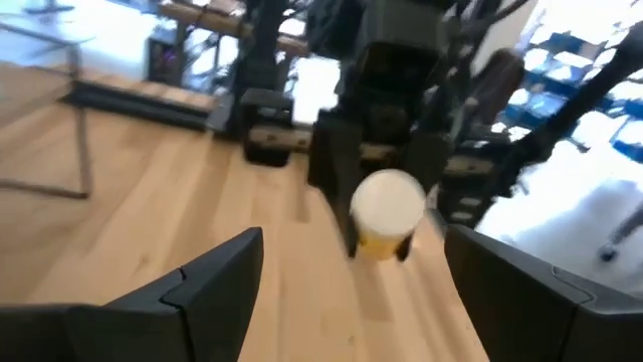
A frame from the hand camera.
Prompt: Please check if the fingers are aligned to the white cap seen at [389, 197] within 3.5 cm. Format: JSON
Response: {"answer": true}

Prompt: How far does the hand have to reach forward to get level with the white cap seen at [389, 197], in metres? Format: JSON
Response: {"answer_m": 0.016}

